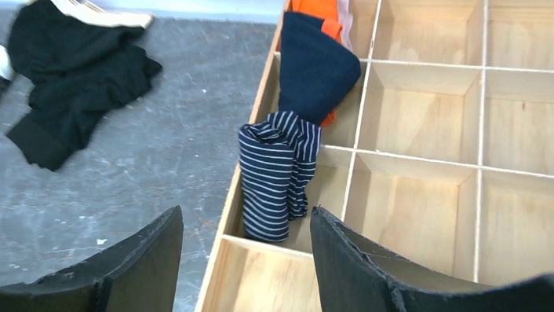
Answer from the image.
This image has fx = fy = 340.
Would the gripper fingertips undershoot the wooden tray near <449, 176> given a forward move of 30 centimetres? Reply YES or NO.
NO
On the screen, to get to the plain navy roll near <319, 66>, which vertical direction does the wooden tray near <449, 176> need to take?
up
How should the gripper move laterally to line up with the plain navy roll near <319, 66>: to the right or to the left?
right
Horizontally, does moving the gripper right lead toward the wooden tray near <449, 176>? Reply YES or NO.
YES
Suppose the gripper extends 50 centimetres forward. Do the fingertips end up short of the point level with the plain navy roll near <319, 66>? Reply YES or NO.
NO
